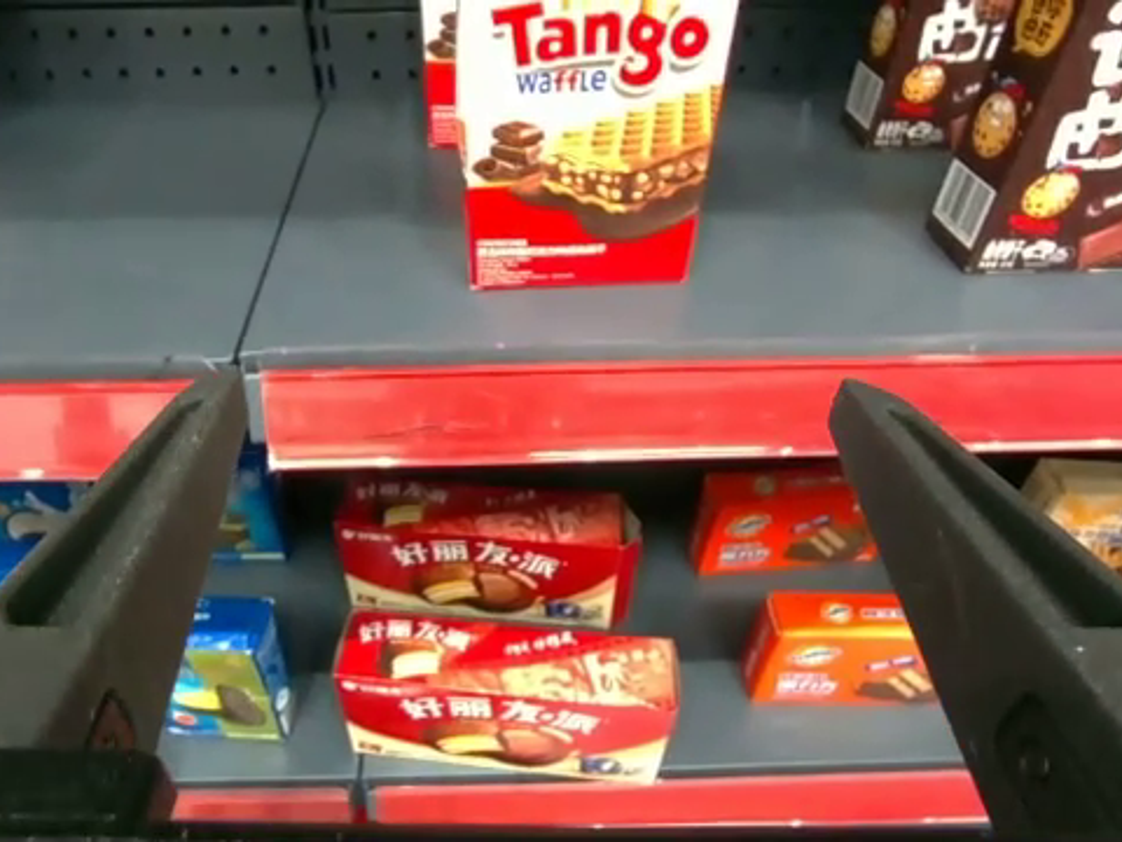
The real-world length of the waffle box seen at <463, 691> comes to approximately 226 mm.
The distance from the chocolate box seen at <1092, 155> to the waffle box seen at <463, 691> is 437 mm.
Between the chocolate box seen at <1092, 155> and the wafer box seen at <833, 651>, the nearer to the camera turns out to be the chocolate box.
